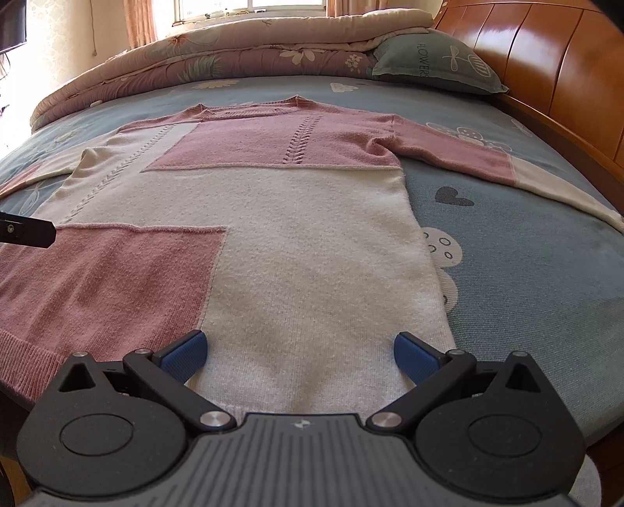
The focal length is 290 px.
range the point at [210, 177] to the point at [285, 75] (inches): 31.3
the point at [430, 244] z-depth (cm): 20.6
